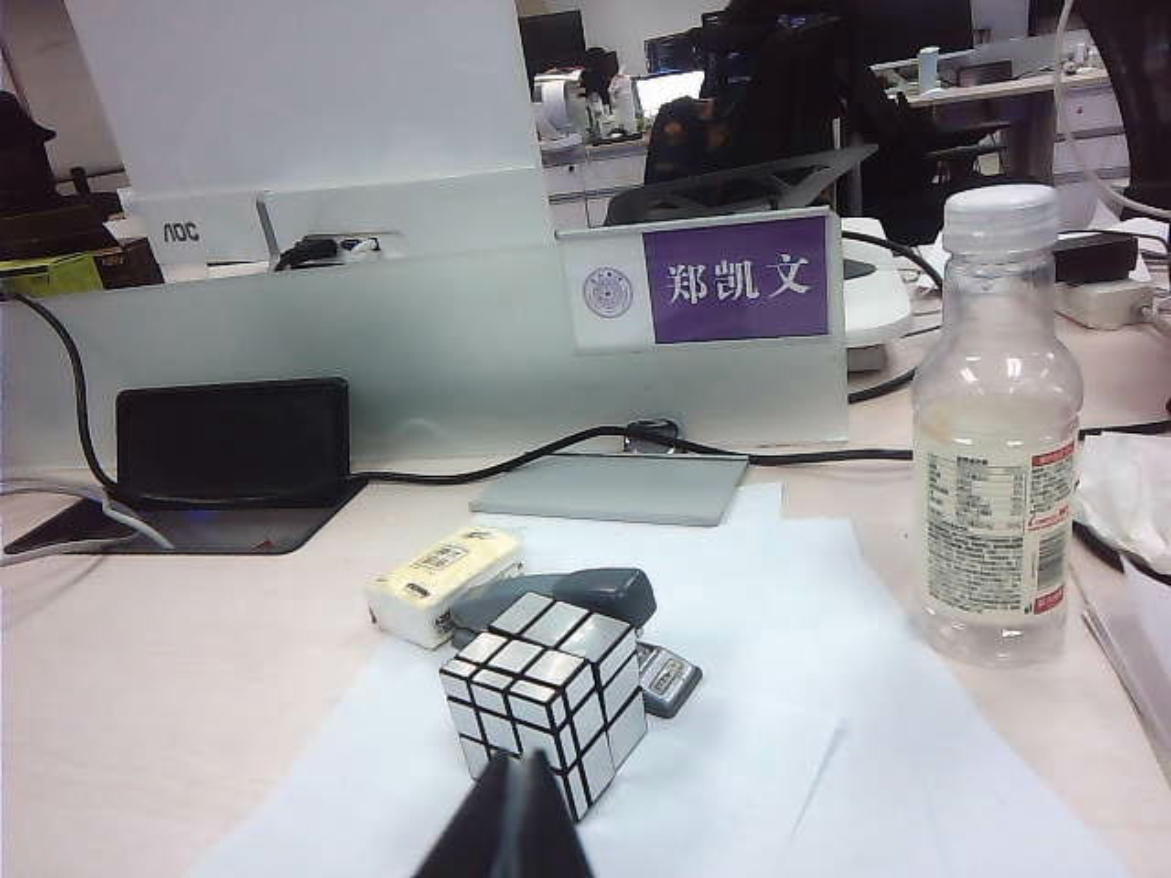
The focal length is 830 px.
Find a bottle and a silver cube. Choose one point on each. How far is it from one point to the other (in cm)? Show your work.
Bottle: at (998, 430), depth: about 33.3 cm
Silver cube: at (544, 695), depth: about 30.7 cm
Offset in the image plane: about 20.4 cm
Depth offset = 33.3 - 30.7 = 2.6 cm
Distance = sqrt(offset in the image plane^2 + depth offset^2) = sqrt(20.4^2 + 2.6^2) = 20.6 cm
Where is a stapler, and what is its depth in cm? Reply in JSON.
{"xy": [612, 589], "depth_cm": 37.1}
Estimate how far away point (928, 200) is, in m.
3.134
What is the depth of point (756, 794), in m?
0.327
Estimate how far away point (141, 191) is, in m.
0.936
